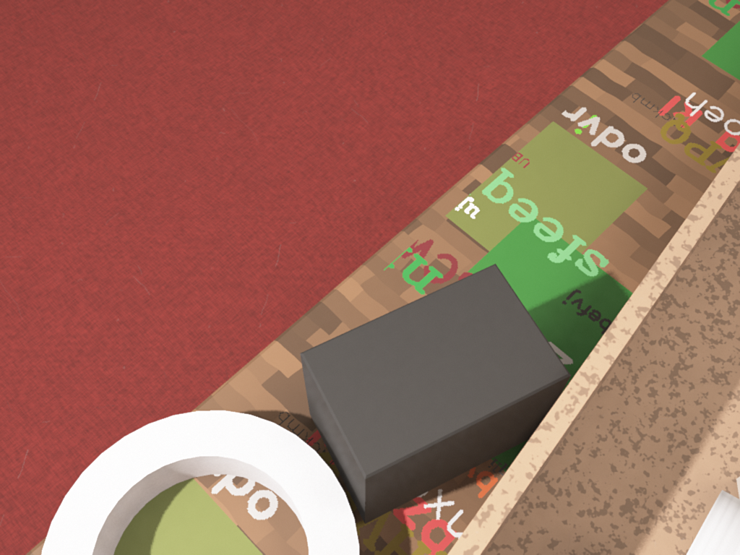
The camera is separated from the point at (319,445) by 34.2 centimeters.
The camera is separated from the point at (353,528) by 30.3 centimeters.
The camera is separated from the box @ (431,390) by 28.7 centimeters.
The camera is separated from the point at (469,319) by 30.0 centimeters.
